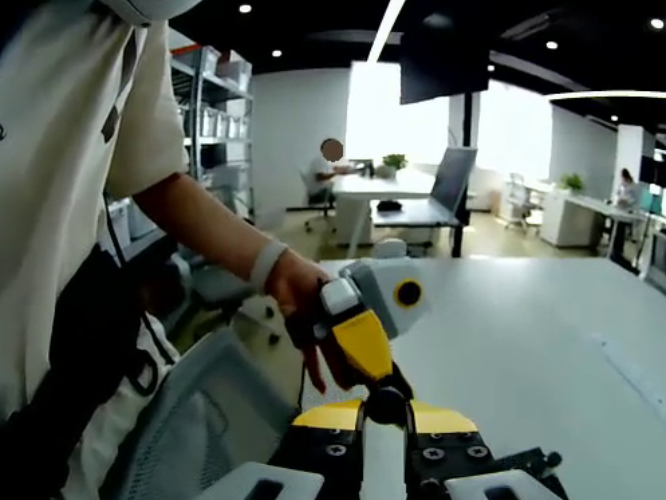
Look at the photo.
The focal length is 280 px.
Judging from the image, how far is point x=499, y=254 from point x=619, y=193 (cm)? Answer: Measured point to point, point x=499, y=254 and point x=619, y=193 are 276.6 cm apart.
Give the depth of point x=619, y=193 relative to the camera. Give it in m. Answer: The camera is separated from point x=619, y=193 by 2.726 m.
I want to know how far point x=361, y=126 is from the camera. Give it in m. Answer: Relative to the camera, point x=361, y=126 sits at a depth of 4.113 m.
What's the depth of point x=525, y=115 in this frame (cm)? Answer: The depth of point x=525, y=115 is 392.2 cm.
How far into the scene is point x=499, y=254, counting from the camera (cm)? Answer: In this image, the depth of point x=499, y=254 is roughly 289.2 cm.
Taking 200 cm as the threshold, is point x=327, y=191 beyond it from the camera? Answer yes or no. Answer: Yes.
